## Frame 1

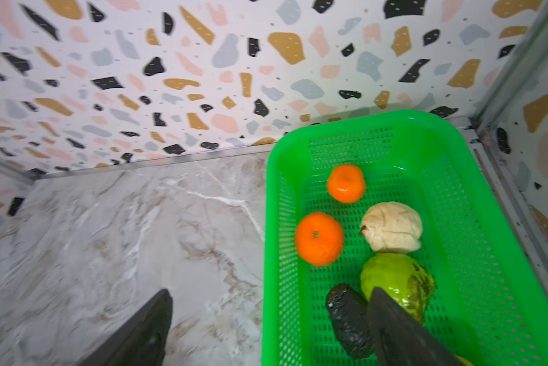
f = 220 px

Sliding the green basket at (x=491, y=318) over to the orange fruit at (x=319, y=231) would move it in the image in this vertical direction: up.
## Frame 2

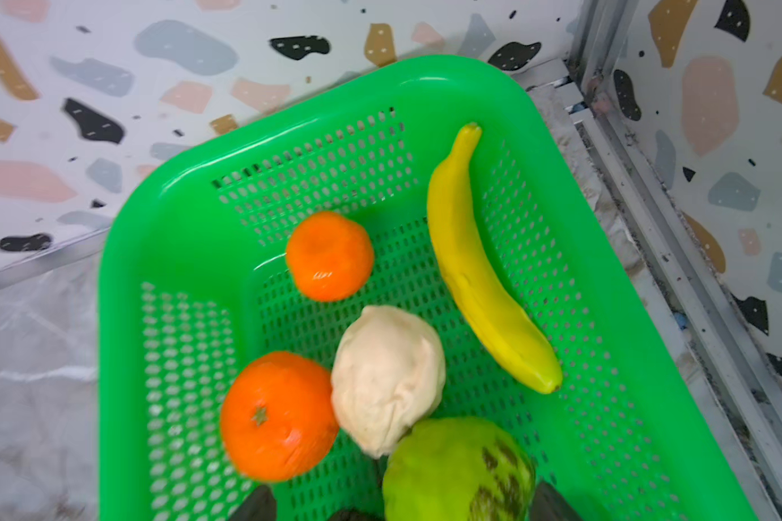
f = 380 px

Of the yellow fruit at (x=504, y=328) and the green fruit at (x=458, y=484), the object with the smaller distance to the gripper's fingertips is the green fruit.
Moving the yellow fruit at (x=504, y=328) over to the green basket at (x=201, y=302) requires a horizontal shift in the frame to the left.
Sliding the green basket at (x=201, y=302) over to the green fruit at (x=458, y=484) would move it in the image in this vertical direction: down.
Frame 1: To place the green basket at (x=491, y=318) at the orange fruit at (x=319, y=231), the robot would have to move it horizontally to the left in the image.
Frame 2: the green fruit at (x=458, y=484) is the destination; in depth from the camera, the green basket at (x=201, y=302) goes closer
